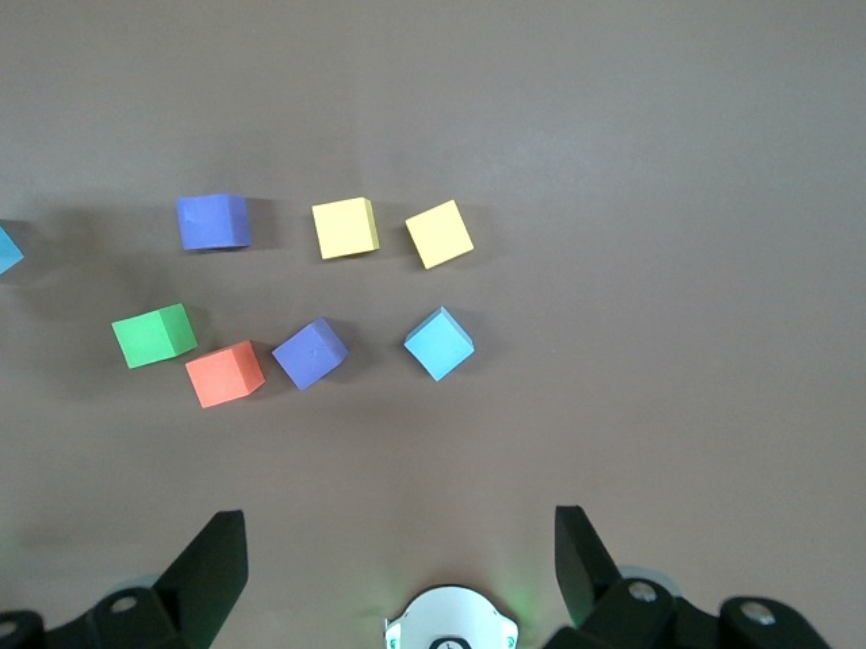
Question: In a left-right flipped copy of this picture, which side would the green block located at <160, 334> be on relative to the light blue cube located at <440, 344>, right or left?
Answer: right

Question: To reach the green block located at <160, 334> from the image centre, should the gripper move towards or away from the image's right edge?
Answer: away from

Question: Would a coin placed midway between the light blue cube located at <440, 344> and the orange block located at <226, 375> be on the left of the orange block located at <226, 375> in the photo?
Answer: no

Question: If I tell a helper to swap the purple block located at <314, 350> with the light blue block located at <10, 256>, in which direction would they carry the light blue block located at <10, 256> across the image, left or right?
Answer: right

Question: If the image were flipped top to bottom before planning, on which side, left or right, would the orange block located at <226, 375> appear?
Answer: left

